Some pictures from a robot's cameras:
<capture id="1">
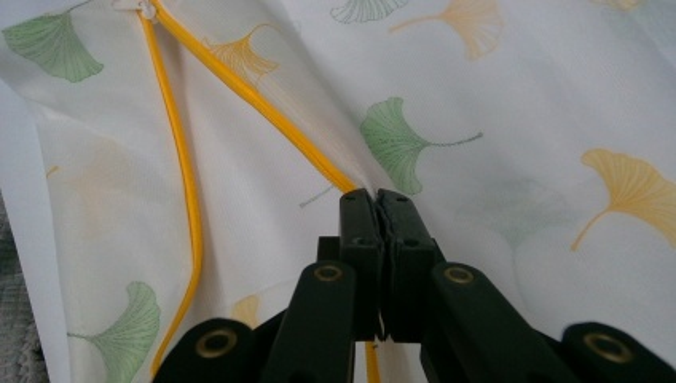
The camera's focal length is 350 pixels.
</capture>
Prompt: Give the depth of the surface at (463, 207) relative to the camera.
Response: The surface at (463, 207) sits about 0.169 m away.

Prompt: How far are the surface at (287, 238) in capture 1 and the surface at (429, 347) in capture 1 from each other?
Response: ~0.107 m

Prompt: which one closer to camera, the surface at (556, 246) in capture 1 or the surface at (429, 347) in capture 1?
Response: It looks like the surface at (429, 347) in capture 1 is nearer.

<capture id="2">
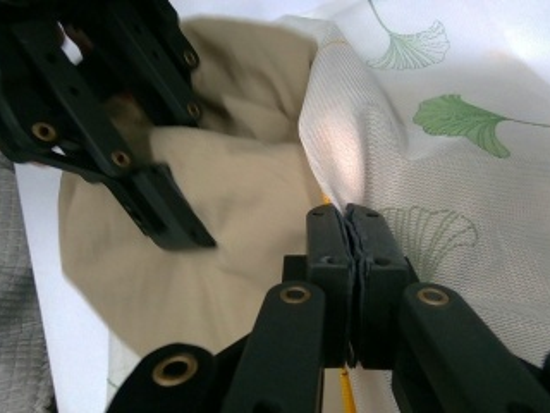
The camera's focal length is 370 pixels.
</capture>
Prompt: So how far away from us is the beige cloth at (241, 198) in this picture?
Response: 0.170 m from the camera.

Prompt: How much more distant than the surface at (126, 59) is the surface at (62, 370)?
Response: It's 0.051 m deeper.

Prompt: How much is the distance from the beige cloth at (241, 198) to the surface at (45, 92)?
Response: approx 0.082 m

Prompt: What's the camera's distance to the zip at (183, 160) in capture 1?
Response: The camera is 0.182 m from the zip at (183, 160) in capture 1.

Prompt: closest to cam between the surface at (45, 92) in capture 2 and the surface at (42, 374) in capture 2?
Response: the surface at (45, 92) in capture 2

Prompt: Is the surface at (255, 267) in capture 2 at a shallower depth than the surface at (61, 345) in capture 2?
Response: yes

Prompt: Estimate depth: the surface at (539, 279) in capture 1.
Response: Estimated at 0.159 m.

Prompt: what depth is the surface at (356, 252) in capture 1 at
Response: I'd estimate 0.076 m.

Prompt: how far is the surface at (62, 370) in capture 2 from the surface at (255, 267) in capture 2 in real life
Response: roughly 0.132 m

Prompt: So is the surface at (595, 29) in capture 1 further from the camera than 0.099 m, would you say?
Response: yes

